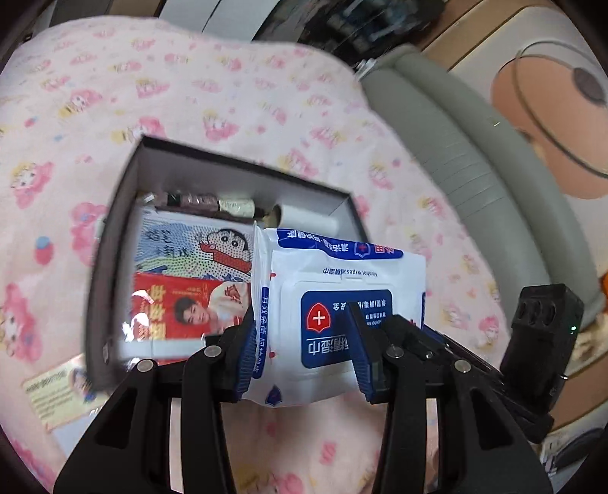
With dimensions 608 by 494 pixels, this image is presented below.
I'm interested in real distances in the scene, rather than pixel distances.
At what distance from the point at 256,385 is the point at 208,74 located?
0.722 metres

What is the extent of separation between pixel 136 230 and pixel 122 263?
0.140 feet

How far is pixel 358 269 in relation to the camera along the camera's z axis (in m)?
0.146

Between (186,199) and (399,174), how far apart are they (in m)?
0.561

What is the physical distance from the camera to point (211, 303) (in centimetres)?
21.5

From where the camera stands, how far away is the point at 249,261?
266 millimetres

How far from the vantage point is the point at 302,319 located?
12.7 cm

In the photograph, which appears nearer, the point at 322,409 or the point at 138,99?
the point at 322,409

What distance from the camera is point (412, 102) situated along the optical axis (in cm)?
83.5

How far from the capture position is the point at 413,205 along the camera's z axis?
56.9 centimetres

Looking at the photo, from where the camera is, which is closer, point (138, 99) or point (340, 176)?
point (138, 99)

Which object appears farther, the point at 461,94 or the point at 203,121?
the point at 461,94

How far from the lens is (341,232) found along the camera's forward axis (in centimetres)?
35.2

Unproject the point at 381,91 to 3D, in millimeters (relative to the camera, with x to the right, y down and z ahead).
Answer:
(399, -786, 935)

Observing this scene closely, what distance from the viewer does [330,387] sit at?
0.406ft

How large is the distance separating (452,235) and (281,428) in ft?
2.012

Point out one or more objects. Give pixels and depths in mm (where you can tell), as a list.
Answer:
- white roll (308, 220): 331 mm
- grey padded headboard (456, 144): 686 mm
- red packet (179, 308): 194 mm
- yellow-green card (57, 395)
- dark open box (114, 236): 160 mm
- pink cartoon-print blanket (228, 95): 479 mm

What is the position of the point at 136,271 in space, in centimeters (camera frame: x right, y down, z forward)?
(-16.2, 2.3, 18.5)
